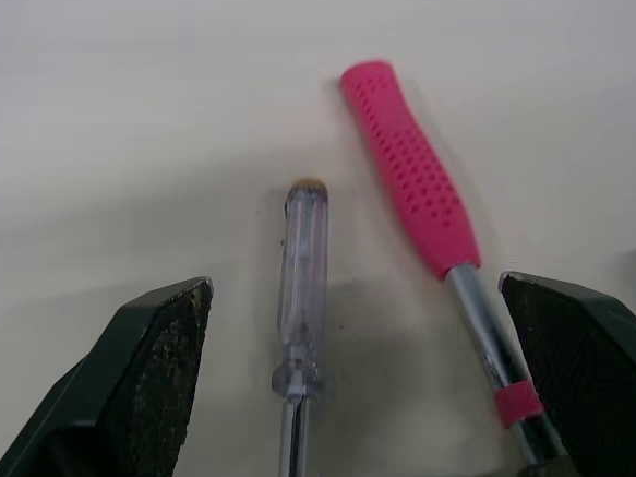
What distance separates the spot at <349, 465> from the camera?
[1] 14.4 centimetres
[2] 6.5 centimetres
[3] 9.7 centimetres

[3] 9.7 centimetres

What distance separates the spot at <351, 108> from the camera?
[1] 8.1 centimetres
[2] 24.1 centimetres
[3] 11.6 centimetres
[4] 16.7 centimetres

[4] 16.7 centimetres

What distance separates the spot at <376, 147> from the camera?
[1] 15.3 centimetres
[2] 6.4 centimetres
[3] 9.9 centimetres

[1] 15.3 centimetres

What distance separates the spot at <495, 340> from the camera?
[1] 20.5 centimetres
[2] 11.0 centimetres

[2] 11.0 centimetres

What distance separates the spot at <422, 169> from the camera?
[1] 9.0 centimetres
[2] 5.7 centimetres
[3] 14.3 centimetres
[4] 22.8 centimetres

[3] 14.3 centimetres

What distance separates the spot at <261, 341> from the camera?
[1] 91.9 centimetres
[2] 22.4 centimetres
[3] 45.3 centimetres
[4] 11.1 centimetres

[4] 11.1 centimetres

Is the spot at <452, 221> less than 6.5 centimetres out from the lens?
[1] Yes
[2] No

[2] No

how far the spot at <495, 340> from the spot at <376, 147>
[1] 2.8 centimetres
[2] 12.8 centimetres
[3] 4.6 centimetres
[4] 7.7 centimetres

[4] 7.7 centimetres

